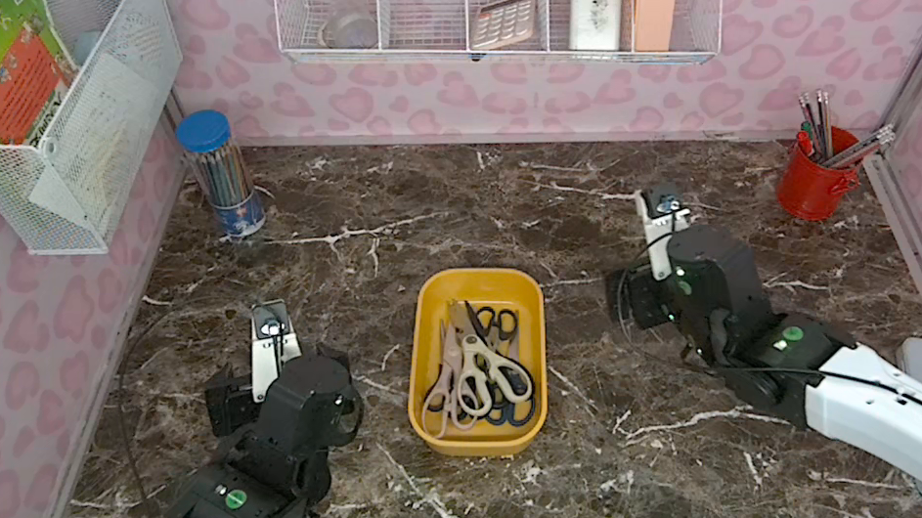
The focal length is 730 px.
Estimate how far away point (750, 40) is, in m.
1.13
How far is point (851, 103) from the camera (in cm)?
122.2
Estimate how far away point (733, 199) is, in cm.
115.1
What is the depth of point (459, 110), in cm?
123.3
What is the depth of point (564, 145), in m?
1.23
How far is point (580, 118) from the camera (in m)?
1.25
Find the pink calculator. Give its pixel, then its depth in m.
(504, 21), 0.960 m
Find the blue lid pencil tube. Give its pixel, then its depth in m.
(240, 209), 1.081 m
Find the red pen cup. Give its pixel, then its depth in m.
(819, 187), 1.085 m
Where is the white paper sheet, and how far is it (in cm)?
(92, 160), 83.9 cm
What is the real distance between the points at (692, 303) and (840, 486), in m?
0.42
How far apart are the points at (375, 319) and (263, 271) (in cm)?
19.5
